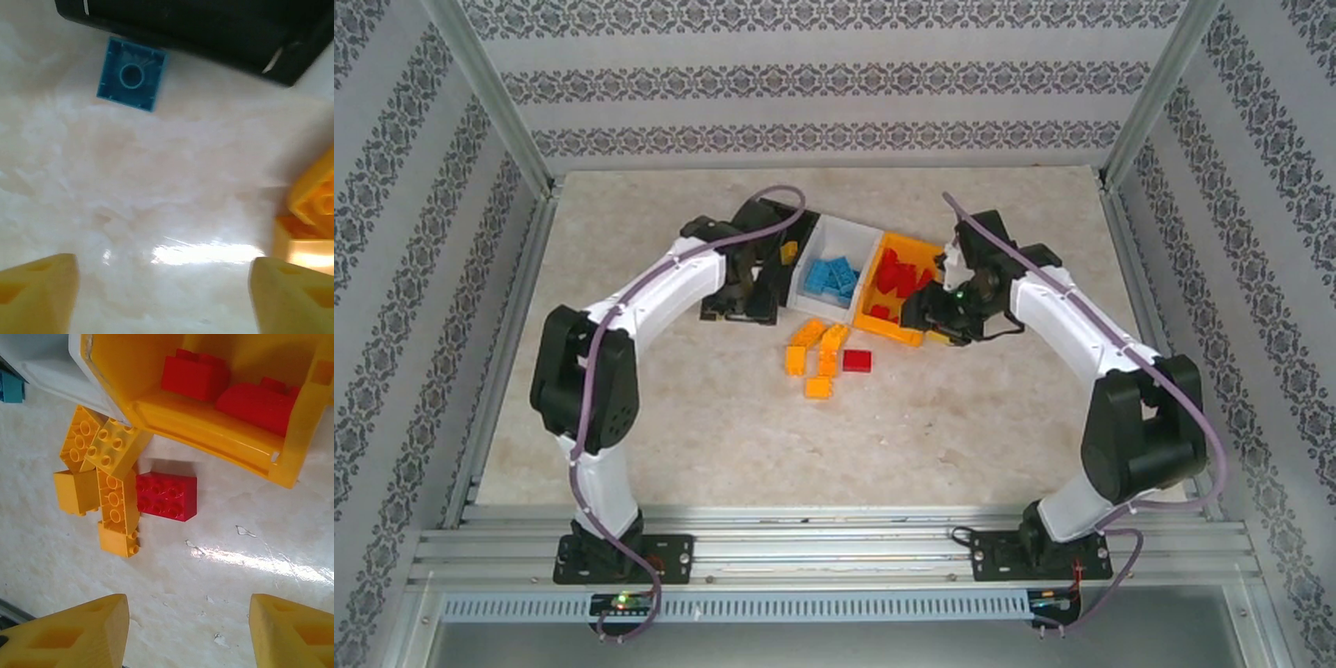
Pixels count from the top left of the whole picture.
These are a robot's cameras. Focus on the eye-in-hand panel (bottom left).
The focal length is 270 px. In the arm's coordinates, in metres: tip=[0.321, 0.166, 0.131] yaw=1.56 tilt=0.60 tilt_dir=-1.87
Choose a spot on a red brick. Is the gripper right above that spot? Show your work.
Red brick: at (166, 495)
Spot straight below the gripper: (282, 512)
Error right in the image ~ -0.084 m
Error up in the image ~ 0.005 m
Image right, in the arm's axes = (cos(yaw), sin(yaw)) = (cos(1.56), sin(1.56)) = (0.011, 1.000)
Image up, in the arm's axes = (-sin(yaw), cos(yaw)) = (-1.000, 0.011)
Move = error right * image right + error up * image up = -0.084 * (0.011, 1.000) + 0.005 * (-1.000, 0.011) = (-0.006, -0.084) m
New position = tip + move = (0.321, 0.166) + (-0.006, -0.084) = (0.315, 0.082) m
Length of the move = sqrt((-0.006)**2 + (-0.084)**2) = 0.084 m
Lined up (within 0.02 m)? 0.084 >= 0.02, so no
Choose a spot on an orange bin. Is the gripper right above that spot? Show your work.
Orange bin: at (208, 421)
Spot straight below the gripper: (282, 512)
Error right in the image ~ -0.034 m
Error up in the image ~ 0.062 m
Image right, in the arm's axes = (cos(yaw), sin(yaw)) = (cos(1.56), sin(1.56)) = (0.011, 1.000)
Image up, in the arm's axes = (-sin(yaw), cos(yaw)) = (-1.000, 0.011)
Move = error right * image right + error up * image up = -0.034 * (0.011, 1.000) + 0.062 * (-1.000, 0.011) = (-0.062, -0.033) m
New position = tip + move = (0.321, 0.166) + (-0.062, -0.033) = (0.259, 0.133) m
Length of the move = sqrt((-0.062)**2 + (-0.033)**2) = 0.070 m
Lined up (within 0.02 m)? 0.070 >= 0.02, so no
